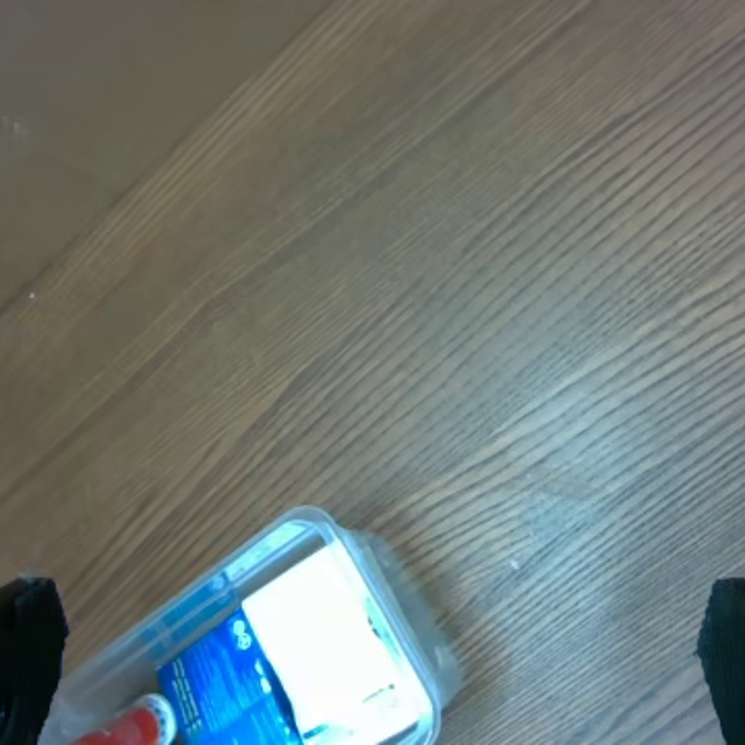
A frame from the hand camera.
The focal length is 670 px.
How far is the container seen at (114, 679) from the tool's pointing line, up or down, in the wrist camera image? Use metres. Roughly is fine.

0.30 metres down

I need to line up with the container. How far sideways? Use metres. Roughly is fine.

0.17 metres left

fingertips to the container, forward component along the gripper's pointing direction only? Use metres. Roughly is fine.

0.24 metres

